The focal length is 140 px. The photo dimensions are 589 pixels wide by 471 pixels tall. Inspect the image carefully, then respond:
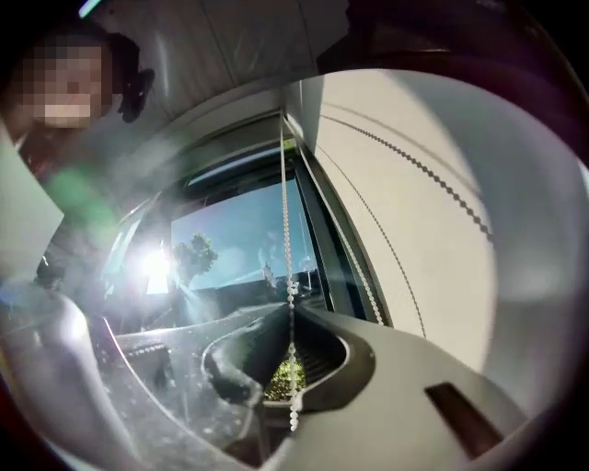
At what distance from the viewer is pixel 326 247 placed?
11.40 inches

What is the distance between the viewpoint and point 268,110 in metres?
0.869

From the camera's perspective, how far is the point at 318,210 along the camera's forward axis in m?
0.350

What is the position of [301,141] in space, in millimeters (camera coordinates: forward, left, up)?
(550, -30, 423)

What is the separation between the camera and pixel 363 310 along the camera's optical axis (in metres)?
0.195

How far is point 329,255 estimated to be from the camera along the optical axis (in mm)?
279

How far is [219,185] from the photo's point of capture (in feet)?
2.134

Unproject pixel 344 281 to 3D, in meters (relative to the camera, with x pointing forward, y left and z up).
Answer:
(0.245, -0.094, -0.086)

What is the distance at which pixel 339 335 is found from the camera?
61 mm

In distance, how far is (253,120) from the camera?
0.883 m

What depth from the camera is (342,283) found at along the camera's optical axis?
24.3 centimetres
